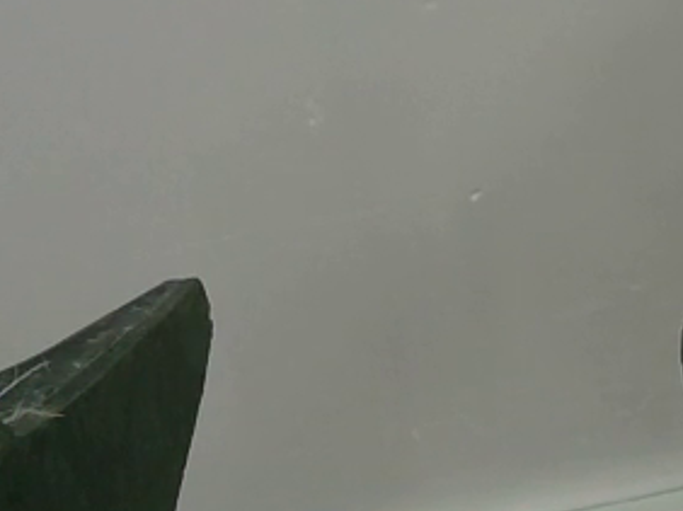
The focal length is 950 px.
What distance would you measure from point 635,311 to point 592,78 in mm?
144

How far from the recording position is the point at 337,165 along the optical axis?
44.4cm

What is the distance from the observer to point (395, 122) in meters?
0.432

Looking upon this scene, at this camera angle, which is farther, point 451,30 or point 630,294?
point 630,294

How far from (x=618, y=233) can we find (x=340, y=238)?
0.463 ft

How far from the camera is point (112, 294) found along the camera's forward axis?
482 millimetres

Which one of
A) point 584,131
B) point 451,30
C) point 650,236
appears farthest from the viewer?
point 650,236

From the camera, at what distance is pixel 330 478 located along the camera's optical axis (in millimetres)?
563

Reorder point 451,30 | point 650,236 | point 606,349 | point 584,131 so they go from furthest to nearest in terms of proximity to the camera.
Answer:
1. point 606,349
2. point 650,236
3. point 584,131
4. point 451,30

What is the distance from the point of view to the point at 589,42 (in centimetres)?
41.0

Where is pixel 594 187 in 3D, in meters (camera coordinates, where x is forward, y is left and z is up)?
(0.455, -0.125, 0.033)

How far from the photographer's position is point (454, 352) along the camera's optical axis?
1.679ft

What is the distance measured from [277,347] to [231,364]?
0.026 m

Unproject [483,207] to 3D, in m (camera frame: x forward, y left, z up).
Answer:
(0.460, -0.070, 0.024)

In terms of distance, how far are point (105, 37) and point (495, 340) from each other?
24.9cm

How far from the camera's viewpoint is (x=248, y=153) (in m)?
0.439

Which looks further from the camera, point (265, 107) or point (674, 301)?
point (674, 301)

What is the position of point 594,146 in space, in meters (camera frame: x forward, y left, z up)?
(0.442, -0.121, 0.052)

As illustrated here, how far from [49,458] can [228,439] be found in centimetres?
45.1

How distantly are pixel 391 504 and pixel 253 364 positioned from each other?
0.137m

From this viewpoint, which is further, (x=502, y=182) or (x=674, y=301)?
(x=674, y=301)

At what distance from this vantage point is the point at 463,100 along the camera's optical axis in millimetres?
426

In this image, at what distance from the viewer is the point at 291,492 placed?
0.568 m
